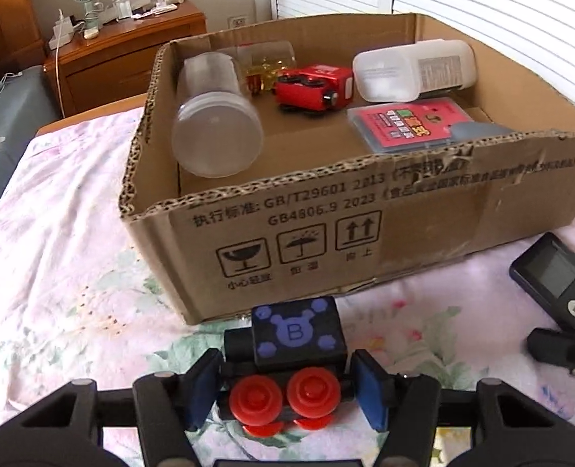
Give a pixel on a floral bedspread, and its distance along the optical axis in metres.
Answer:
(54, 282), 0.207 metres

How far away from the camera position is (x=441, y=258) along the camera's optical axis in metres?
0.188

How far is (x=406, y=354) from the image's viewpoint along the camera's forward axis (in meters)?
0.164

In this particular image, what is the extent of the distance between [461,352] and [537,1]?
50.6cm

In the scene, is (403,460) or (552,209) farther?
(552,209)

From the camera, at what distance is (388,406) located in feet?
0.309

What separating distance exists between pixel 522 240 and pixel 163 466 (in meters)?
0.228

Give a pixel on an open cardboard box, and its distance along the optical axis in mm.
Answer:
[393,226], 159 mm

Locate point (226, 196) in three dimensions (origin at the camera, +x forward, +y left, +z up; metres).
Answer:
(0.127, 0.021, 0.013)

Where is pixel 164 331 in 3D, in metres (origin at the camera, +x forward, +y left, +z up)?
(0.179, 0.062, -0.048)

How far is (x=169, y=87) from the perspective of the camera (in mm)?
262

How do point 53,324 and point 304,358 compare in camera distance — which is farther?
point 53,324

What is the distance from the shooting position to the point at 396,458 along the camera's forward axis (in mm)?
60

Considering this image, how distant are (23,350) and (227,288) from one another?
0.135 metres

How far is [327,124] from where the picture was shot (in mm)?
275

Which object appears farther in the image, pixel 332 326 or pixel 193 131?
pixel 193 131

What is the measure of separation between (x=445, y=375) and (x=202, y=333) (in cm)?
11.8

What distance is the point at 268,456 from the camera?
137 mm

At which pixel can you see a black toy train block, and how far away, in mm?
(292, 357), 131 mm

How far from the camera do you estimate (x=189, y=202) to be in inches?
4.95
